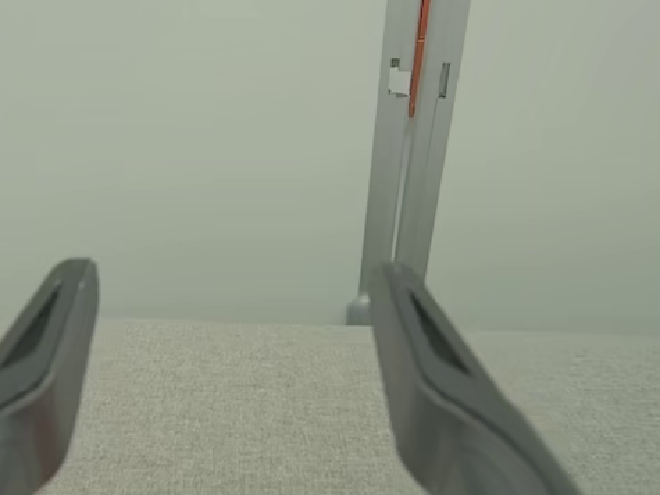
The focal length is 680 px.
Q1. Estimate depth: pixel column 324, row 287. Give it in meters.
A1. 0.787 m

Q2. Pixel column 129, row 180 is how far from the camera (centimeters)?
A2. 71.4 cm

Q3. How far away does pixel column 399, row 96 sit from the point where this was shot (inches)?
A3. 28.0 in

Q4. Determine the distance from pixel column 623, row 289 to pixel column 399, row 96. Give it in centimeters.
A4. 34.0 cm

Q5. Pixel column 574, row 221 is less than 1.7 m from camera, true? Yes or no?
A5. yes

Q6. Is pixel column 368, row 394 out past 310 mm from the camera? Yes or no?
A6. yes

